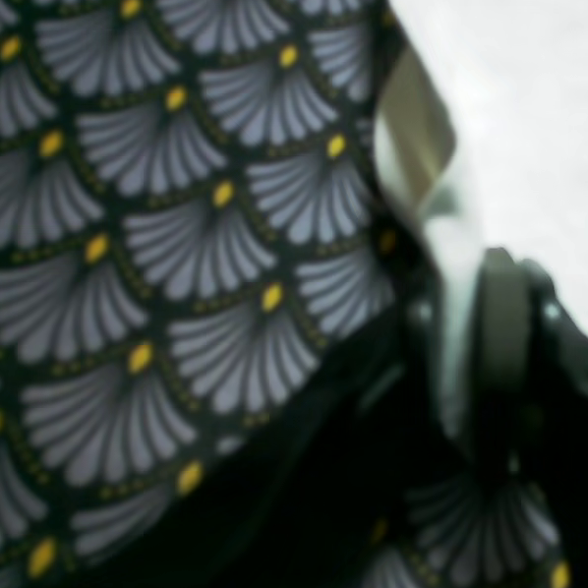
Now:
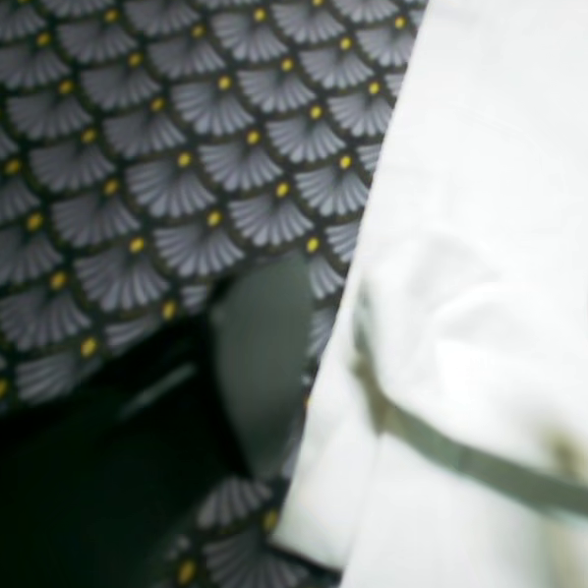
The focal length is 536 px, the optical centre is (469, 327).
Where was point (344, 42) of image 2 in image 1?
out of view
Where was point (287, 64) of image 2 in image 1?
out of view
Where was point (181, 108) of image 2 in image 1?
out of view
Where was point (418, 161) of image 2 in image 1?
out of view
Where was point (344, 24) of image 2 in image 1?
out of view
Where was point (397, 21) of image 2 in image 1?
out of view
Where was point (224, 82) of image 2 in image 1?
out of view
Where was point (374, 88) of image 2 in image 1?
out of view
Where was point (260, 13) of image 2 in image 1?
out of view
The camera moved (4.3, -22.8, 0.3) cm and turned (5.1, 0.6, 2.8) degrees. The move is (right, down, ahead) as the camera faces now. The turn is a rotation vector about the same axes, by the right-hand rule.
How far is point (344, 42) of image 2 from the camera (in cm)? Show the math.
In image 1: out of view, so can't triangulate
Estimated depth ≈ 24.9 cm
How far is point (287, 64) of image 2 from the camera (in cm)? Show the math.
In image 1: out of view, so can't triangulate
Estimated depth ≈ 24.0 cm
